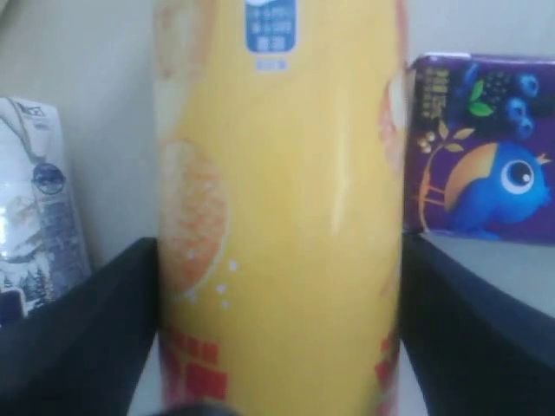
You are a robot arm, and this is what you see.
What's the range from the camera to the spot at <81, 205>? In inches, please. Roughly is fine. 7 inches.
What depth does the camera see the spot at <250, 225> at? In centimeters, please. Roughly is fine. 9 centimeters.
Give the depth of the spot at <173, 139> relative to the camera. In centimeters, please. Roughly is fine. 9 centimeters.
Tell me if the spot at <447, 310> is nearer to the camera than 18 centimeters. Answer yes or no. Yes.
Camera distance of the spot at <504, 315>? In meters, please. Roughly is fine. 0.08 meters.
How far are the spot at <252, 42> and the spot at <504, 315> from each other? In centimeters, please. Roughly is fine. 7 centimeters.
